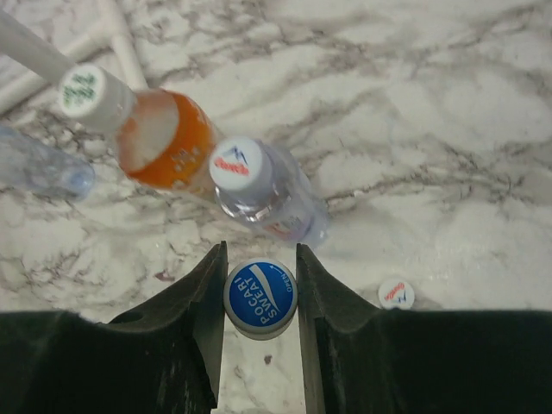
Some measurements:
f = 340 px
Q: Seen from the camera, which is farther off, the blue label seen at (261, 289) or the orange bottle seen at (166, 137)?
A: orange bottle
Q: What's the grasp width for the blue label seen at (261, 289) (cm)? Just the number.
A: 2.3
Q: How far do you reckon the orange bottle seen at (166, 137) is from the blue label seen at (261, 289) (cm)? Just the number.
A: 11.8
